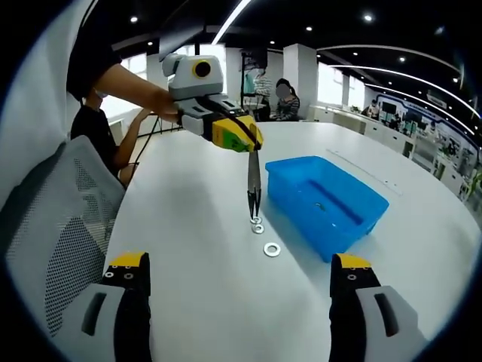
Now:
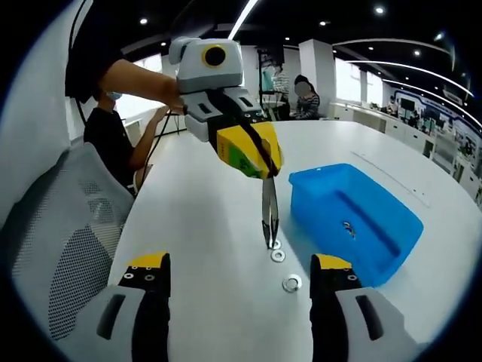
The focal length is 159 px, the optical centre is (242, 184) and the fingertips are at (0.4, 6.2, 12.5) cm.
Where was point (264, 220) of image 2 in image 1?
[249, 190]
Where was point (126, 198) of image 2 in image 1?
[117, 190]
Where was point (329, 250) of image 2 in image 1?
[305, 225]
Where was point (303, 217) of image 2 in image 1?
[279, 198]
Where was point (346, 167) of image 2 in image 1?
[316, 158]
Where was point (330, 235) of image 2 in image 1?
[304, 213]
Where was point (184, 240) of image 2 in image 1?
[174, 224]
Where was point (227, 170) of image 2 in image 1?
[209, 165]
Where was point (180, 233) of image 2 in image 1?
[170, 218]
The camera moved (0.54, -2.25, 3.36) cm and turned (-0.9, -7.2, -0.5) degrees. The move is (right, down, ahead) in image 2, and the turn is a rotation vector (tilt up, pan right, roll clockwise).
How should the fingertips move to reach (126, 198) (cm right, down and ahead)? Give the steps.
Match in image 1: (117, 190)
Lens distortion: too large to triangulate
Depth by eye ≈ 24.7 cm
Right of the camera ≈ -22.4 cm
Down from the camera ≈ 2.8 cm
Offset = (right, down, depth) - fingertips = (-22.4, 2.8, 24.7) - (0.4, 6.2, 12.5) = (-22.8, -3.4, 12.2) cm
Between the fingers? no
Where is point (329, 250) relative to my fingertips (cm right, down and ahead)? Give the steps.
Match in image 1: (305, 225)
Lens distortion: too large to triangulate
Depth by eye ≈ 13.6 cm
Right of the camera ≈ 9.0 cm
Down from the camera ≈ 6.9 cm
Offset = (right, down, depth) - fingertips = (9.0, 6.9, 13.6) - (0.4, 6.2, 12.5) = (8.6, 0.7, 1.1) cm
Between the fingers? no
